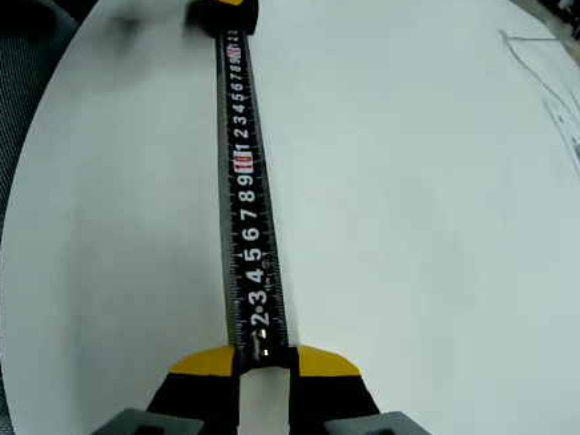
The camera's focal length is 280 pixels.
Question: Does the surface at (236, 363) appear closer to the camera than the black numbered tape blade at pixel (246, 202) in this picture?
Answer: Yes

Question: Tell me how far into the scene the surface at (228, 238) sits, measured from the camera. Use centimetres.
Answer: Around 12.4 cm

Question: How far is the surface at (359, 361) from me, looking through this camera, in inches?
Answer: Around 5.0 in

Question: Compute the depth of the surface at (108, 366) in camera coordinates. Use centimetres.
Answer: Around 11.3 cm

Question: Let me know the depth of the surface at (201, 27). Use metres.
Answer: Around 0.187 m

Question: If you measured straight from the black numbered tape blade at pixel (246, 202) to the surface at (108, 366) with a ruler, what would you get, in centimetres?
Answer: Around 11.7 cm

